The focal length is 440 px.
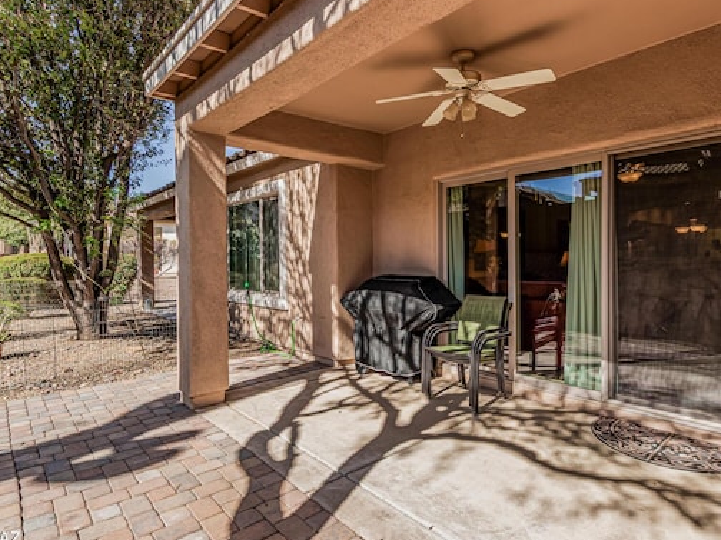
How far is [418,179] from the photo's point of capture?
18.8ft

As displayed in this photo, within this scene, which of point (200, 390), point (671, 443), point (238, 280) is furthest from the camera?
point (238, 280)

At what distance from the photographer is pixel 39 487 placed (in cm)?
301

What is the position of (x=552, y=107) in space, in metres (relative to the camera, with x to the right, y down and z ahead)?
(1.90, -1.61, 4.38)

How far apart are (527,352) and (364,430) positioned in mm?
2093

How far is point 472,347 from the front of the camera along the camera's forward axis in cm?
425

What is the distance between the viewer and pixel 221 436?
3.84m

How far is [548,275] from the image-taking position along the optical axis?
4.67 metres

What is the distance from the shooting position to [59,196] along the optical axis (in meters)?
6.69

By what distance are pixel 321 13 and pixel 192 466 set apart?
3267 millimetres

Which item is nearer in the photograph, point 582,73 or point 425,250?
point 582,73

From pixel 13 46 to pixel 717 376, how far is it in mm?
8688

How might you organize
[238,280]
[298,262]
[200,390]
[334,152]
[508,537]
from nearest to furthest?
[508,537] → [200,390] → [334,152] → [298,262] → [238,280]

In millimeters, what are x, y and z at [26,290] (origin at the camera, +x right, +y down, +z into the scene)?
(-8573, 526, 11273)

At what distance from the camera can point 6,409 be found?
4.52 metres

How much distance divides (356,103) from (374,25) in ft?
7.83

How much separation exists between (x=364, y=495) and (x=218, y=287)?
2.64 metres

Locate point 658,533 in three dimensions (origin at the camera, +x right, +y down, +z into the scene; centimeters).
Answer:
(162, 143, 246)

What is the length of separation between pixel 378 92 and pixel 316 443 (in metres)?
3.47

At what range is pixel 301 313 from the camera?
22.6 feet

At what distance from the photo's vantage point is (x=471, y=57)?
380cm

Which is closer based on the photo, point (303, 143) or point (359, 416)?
point (359, 416)

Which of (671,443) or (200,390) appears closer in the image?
(671,443)
